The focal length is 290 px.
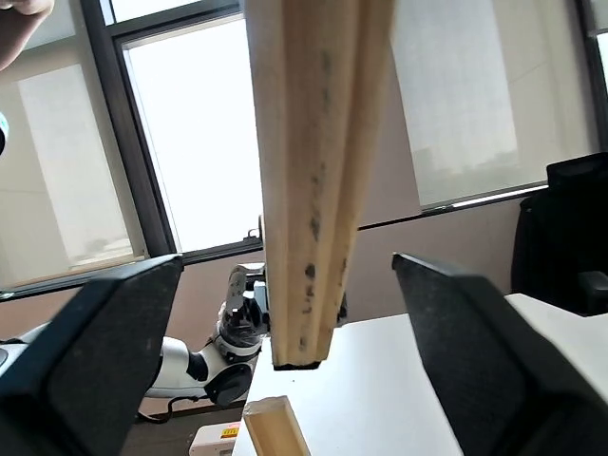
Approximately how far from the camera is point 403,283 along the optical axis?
0.10m

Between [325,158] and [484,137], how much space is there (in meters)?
1.69

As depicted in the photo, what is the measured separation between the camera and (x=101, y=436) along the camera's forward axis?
0.200 ft

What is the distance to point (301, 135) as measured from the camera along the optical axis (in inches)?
2.78

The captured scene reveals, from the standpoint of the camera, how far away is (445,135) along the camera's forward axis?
1.41 meters

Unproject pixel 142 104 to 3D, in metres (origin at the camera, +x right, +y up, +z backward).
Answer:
(-0.769, 0.702, -1.441)

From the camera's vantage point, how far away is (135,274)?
0.07 m

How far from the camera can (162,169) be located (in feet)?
4.84

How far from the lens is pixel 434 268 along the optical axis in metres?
0.08

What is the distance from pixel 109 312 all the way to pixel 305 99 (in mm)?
64

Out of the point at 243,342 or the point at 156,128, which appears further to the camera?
the point at 156,128

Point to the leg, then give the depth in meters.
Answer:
(313,172), 0.077 meters

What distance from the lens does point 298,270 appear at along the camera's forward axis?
0.337ft

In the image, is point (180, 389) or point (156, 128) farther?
point (156, 128)

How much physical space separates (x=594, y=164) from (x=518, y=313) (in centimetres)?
156.6

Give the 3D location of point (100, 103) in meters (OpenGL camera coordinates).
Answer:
(-0.972, 0.700, -1.424)

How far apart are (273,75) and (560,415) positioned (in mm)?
82

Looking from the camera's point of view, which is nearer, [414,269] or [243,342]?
[414,269]
